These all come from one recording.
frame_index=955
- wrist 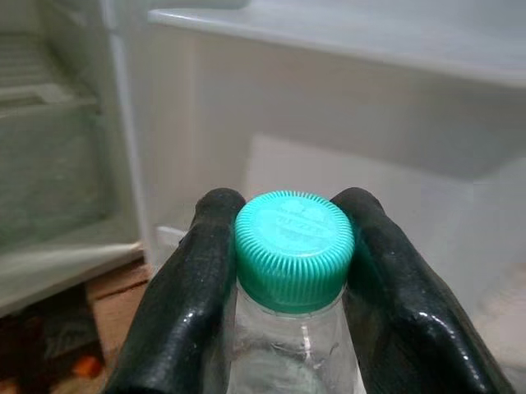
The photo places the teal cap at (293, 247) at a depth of 7.3 centimetres.
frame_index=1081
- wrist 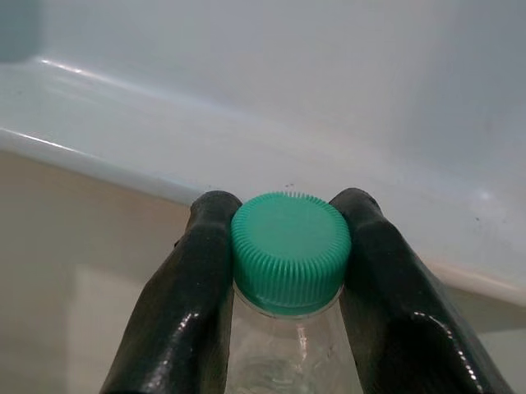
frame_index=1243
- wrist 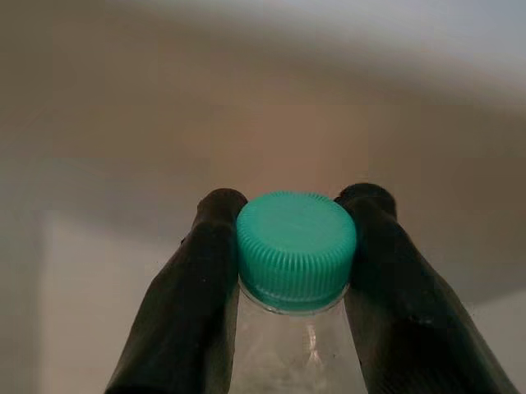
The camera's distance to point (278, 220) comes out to 7.9 centimetres.
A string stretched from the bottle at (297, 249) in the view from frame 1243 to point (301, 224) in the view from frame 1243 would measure 0.8 centimetres.
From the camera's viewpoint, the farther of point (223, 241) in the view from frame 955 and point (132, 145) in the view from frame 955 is point (132, 145) in the view from frame 955.
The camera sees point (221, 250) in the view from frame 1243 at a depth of 6.9 centimetres.
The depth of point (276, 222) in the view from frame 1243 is 7.9 centimetres.
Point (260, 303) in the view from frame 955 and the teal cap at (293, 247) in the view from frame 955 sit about 1.7 centimetres from each other.
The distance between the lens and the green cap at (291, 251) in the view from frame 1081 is 7.5 centimetres.
